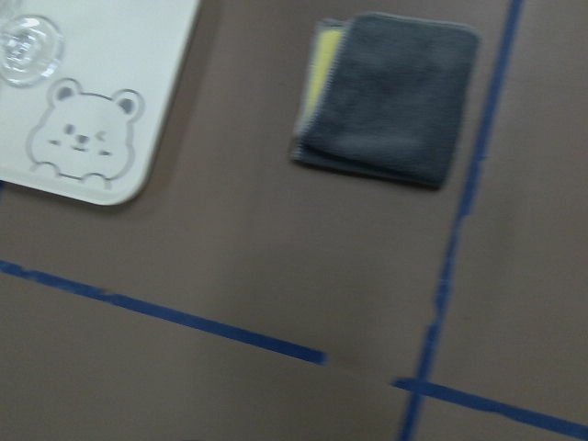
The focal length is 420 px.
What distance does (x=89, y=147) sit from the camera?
0.374m

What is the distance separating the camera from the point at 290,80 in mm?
360

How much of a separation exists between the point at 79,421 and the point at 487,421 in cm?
31.8

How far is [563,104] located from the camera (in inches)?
12.82

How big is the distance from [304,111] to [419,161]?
99mm

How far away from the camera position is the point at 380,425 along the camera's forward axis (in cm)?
31.4

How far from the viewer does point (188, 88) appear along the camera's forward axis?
1.215 feet

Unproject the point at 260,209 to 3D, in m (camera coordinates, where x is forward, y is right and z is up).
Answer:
(0.348, -0.028, 0.008)

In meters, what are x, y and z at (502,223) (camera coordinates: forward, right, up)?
(0.321, 0.156, -0.003)

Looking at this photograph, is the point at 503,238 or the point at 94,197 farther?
the point at 94,197

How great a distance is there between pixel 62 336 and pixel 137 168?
0.155m

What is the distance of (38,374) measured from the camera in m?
0.356

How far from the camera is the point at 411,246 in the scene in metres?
0.328

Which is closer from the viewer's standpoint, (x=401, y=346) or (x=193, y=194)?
(x=401, y=346)

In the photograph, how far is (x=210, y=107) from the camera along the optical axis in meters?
0.366

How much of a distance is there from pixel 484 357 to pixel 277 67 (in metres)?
0.283

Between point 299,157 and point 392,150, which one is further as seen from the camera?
point 299,157

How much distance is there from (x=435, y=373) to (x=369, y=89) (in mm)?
220

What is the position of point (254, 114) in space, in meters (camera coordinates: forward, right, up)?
(0.360, -0.034, 0.089)

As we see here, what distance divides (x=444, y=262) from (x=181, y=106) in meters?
0.254

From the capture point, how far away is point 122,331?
351 millimetres
